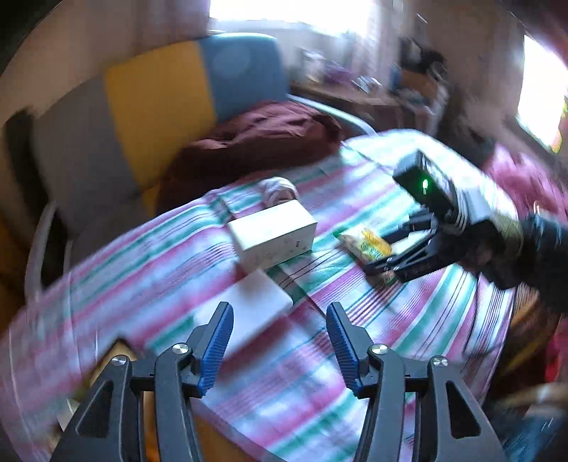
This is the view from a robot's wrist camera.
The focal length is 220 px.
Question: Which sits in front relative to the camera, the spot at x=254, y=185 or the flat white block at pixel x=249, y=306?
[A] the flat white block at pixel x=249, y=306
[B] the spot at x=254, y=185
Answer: [A] the flat white block at pixel x=249, y=306

